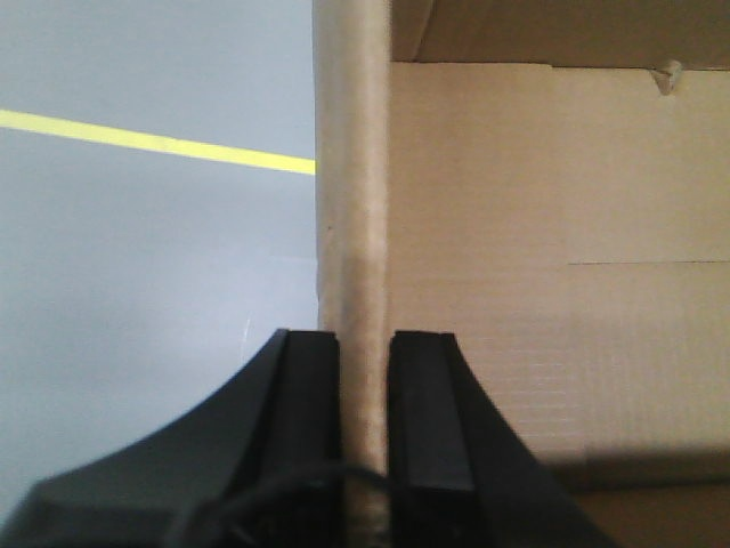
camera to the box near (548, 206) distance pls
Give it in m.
0.325

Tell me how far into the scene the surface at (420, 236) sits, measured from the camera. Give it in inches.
12.3

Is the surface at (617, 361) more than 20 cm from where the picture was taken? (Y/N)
Y

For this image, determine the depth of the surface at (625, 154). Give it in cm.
33.8

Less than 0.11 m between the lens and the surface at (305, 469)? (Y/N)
Y

